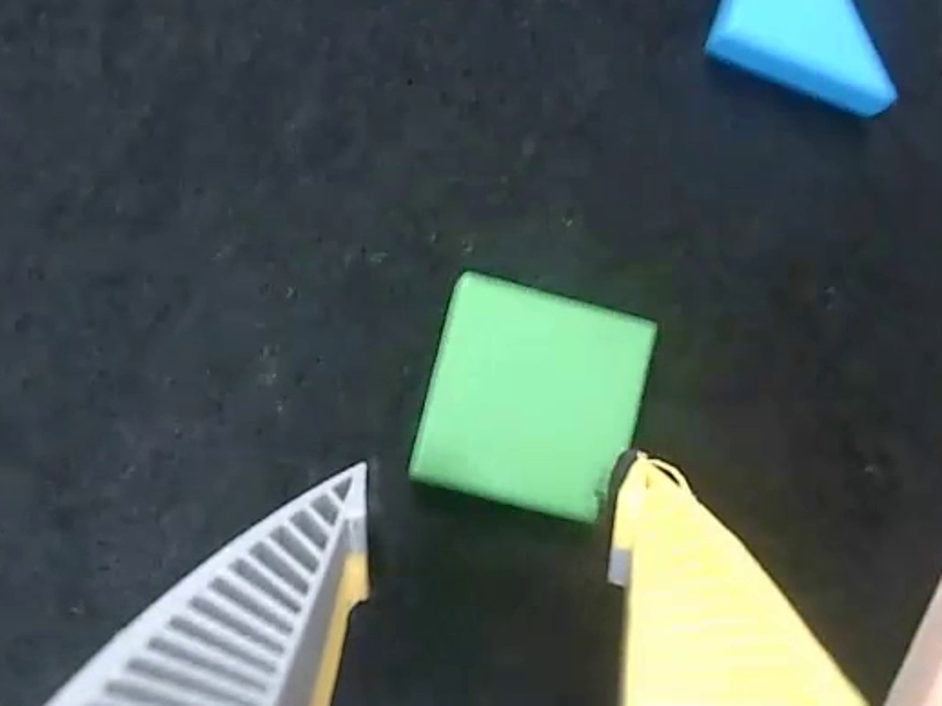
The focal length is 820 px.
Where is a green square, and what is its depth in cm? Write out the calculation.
Position in the image: (538, 378)
Edges: (432, 373), (634, 424)
Span in pixels = sqrt((634 - 432)^2 + (424 - 373)^2) = 208 px
Physical span: about 3.5 cm
Distance = focal length * physical span / span in pixels = 820 * 3.5 / 208 = 13.8 cm
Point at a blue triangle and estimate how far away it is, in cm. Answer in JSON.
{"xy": [788, 24], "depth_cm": 14.9}
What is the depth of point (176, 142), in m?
0.15
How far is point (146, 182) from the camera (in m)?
0.14
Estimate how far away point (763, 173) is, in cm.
15.6
